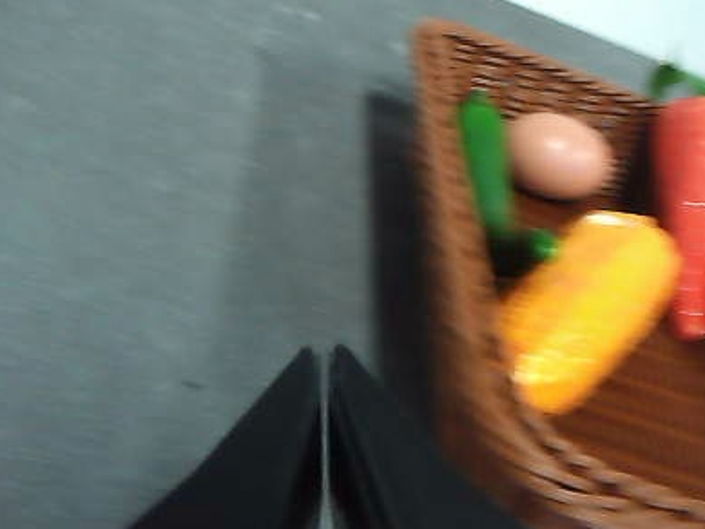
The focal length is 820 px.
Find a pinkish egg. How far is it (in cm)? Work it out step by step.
Pixel: (562, 160)
Edges: (560, 115), (560, 198)
Apparent size = 198 - 115 = 83 px
True size: about 4.3 cm
Depth = focal length * true size / apparent size = 820 * 4.3 / 83 = 42.5 cm
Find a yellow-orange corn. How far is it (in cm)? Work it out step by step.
Pixel: (588, 305)
Edges: (541, 264), (631, 349)
Apparent size = sqrt((631 - 541)^2 + (349 - 264)^2) = 124 px
True size: about 4.4 cm
Depth = focal length * true size / apparent size = 820 * 4.4 / 124 = 29.1 cm
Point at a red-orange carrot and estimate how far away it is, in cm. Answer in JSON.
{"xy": [700, 129], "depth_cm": 42.5}
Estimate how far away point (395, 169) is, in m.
0.432
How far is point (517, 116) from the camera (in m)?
0.464
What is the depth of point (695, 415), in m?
0.343
